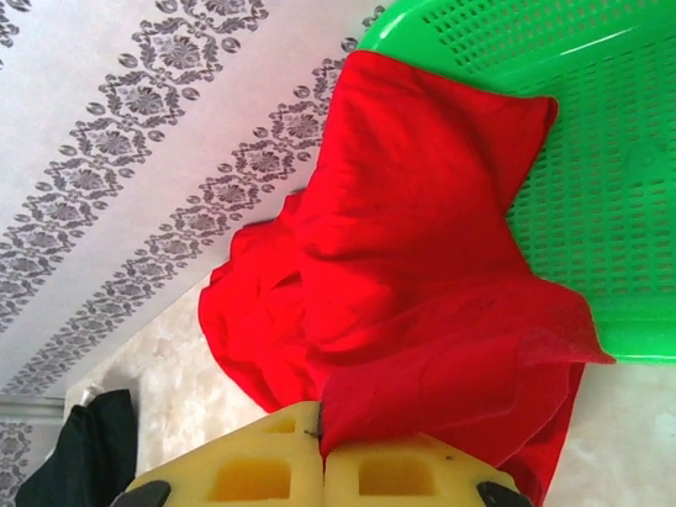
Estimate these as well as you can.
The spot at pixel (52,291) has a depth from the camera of 24 in.
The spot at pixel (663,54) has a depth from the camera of 12 in.
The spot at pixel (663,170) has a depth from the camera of 12 in.
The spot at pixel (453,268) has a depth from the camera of 13 in.
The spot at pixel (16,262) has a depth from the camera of 22 in.
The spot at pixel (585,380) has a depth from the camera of 12 in.
